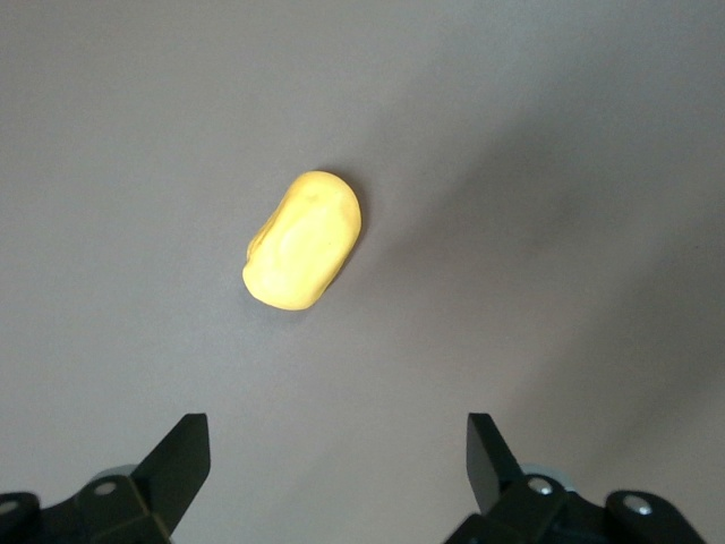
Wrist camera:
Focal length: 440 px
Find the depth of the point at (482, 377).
13in
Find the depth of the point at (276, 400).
13in
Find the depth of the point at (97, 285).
13in
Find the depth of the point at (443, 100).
11in
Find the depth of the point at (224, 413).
13in
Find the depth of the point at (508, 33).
11in
